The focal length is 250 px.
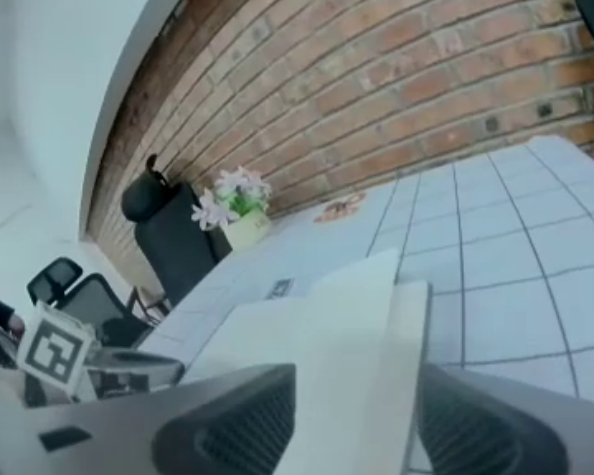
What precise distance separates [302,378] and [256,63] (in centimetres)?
67.1

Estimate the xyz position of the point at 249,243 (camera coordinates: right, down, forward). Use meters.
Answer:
(-0.122, 0.015, 0.648)

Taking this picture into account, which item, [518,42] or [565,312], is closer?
[565,312]

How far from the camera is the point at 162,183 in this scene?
844 millimetres

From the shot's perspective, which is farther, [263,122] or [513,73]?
[263,122]

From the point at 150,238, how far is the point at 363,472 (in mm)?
1117

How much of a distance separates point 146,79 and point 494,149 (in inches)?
43.25

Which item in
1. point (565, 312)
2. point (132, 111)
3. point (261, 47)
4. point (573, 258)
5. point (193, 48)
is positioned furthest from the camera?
point (132, 111)

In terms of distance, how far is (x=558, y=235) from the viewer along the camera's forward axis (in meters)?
0.145

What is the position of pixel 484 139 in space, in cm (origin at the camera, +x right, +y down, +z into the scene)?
(37.0, -20.6, 39.4)

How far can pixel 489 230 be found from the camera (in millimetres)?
210

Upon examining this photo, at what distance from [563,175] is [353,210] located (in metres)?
0.354

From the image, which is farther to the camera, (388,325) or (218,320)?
(218,320)

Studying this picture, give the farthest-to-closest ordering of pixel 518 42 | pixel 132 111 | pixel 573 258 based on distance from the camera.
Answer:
1. pixel 132 111
2. pixel 518 42
3. pixel 573 258

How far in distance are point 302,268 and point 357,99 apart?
1.259 ft

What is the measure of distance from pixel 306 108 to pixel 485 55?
0.404 metres

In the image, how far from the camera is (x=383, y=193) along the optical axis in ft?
1.536

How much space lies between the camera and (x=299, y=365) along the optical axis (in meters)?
0.216

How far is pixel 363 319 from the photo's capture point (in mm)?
218

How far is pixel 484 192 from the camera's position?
10.64 inches

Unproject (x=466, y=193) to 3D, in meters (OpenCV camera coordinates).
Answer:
(0.233, -0.064, 0.293)

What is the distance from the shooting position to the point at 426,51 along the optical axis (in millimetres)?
367

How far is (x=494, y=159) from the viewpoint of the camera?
32.7 cm
